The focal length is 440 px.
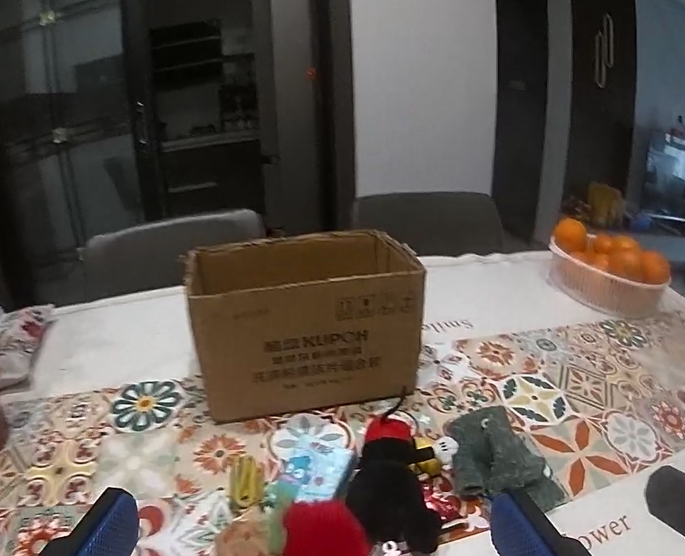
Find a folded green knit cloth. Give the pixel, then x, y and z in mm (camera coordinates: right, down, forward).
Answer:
(496,461), at (136, 152, 333)

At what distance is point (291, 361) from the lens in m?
0.42

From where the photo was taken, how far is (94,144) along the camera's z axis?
1410 millimetres

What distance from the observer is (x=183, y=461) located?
1.253ft

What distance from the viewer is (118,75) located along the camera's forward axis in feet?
4.36

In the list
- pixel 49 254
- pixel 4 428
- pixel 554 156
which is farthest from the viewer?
pixel 554 156

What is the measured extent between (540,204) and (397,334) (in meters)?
3.01

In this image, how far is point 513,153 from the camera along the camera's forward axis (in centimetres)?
300.1

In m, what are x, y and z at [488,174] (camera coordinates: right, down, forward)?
(0.607, -0.454, 1.723)

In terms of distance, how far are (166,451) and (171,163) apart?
126.00 inches

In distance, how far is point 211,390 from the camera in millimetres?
411

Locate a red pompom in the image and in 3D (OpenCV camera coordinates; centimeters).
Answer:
[324,553], at (-1.0, 18.0, 24.4)

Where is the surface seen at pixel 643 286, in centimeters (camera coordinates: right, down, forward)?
(51.6, -1.5, 61.9)

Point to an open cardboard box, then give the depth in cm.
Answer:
[309, 330], 41.0 cm

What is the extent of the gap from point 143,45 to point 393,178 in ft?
3.50

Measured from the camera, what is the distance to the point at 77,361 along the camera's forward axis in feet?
1.79

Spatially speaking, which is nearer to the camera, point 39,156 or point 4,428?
point 4,428

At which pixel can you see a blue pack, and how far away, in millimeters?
[314, 465], 328 millimeters

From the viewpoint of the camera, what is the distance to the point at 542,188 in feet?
9.66

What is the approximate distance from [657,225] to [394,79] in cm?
250.2

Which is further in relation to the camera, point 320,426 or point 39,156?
point 39,156
